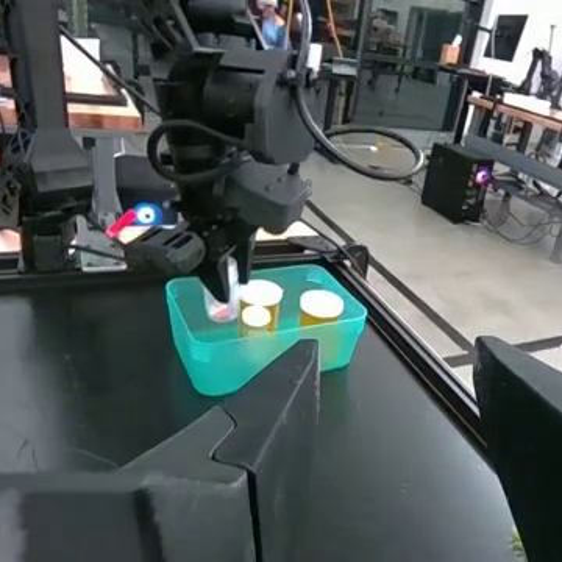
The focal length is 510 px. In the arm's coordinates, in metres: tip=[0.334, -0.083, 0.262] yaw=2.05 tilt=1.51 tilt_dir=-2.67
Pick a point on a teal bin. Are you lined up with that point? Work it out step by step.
Teal bin: pixel (225, 358)
Going straight down, the gripper lands: below the image
Error right in the image ≈ -0.099 m
Error up in the image ≈ 0.297 m
Image right, in the arm's axes = (cos(yaw), sin(yaw)) = (cos(2.05), sin(2.05)) = (-0.461, 0.887)
Image up, in the arm's axes = (-sin(yaw), cos(yaw)) = (-0.887, -0.461)
Move = error right × image right + error up × image up = -0.099 × (-0.461, 0.887) + 0.297 × (-0.887, -0.461) = (-0.218, -0.225) m
Goal = tip + move = (0.334, -0.083) + (-0.218, -0.225) = (0.116, -0.308) m
Distance to move = √((-0.218)² + (-0.225)²) = 0.313 m
Lined up (within 0.02 m)? 0.313 ≥ 0.02, so no
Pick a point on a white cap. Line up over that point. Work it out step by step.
White cap: pixel (322, 303)
Going straight down, the gripper lands: below the image
Error right in the image ≈ -0.021 m
Error up in the image ≈ 0.387 m
Image right, in the arm's axes = (cos(yaw), sin(yaw)) = (cos(2.05), sin(2.05)) = (-0.461, 0.887)
Image up, in the arm's axes = (-sin(yaw), cos(yaw)) = (-0.887, -0.461)
Move = error right × image right + error up × image up = -0.021 × (-0.461, 0.887) + 0.387 × (-0.887, -0.461) = (-0.334, -0.197) m
Goal = tip + move = (0.334, -0.083) + (-0.334, -0.197) = (0.000, -0.280) m
Distance to move = √((-0.334)² + (-0.197)²) = 0.388 m
Already lined up (within 0.02 m)? 0.388 ≥ 0.02, so no
